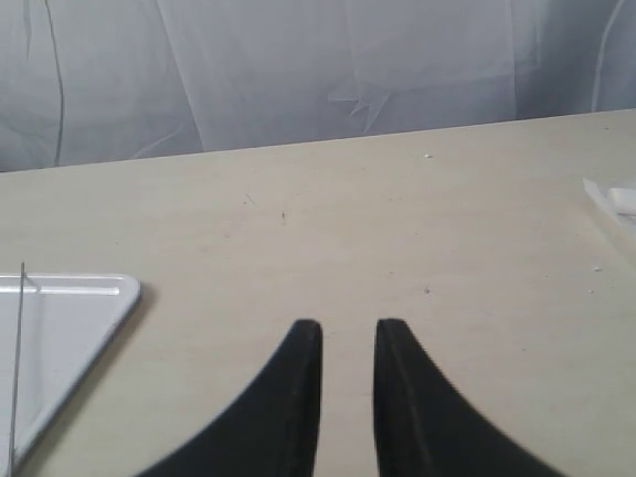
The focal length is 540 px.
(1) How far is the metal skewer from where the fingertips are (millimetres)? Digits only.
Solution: 400
